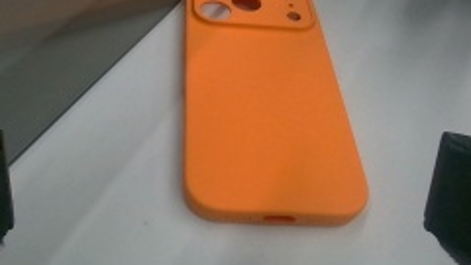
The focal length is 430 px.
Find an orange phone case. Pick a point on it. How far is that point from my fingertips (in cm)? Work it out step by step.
Where the fingertips would meet: pixel (216, 146), depth ≈ 11.4 cm
Orange phone case: pixel (273, 167), depth ≈ 17.5 cm
Forward = object depth - fingertip depth = 17.5 - 11.4 = 6.1 cm
Right of the fingertips ≈ 2.9 cm
Down from the fingertips ≈ 1.3 cm
Straight-line distance = √(forward² + right² + down²) = √(6.1² + 2.9² + 1.3²) = 6.9 cm
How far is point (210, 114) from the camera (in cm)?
19.0
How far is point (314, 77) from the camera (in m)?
0.209
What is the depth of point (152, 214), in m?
0.171
